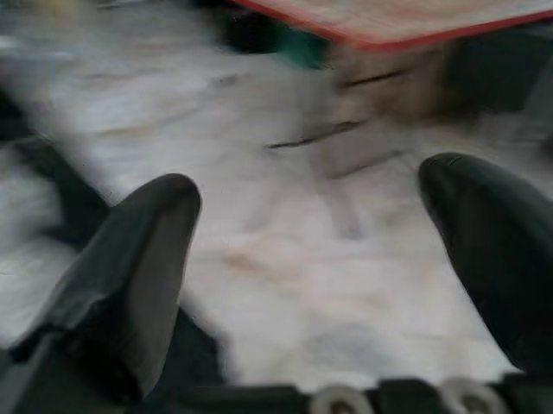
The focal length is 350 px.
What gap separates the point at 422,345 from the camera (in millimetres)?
877

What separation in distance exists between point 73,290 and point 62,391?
0.017m

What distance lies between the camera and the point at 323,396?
5.6 centimetres

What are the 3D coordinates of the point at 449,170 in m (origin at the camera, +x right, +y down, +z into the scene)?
(0.043, -0.008, 0.088)

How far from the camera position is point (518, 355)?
0.238ft

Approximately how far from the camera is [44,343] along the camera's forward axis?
0.058 m

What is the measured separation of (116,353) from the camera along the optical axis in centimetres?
6.7

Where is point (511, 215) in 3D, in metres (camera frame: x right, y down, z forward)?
(0.047, 0.003, 0.070)

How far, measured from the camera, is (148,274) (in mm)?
75

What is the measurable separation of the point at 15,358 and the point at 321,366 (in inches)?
34.99

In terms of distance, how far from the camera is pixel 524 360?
2.83 inches

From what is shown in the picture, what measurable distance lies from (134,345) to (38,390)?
19mm

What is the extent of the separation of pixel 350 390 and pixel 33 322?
59mm

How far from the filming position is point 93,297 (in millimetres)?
65

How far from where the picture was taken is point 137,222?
7.5cm

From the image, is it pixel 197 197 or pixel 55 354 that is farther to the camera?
pixel 197 197

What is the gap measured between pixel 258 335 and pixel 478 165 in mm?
902

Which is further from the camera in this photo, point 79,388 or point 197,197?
point 197,197

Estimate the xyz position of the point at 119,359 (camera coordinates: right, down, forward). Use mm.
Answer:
(-31, 31, 69)
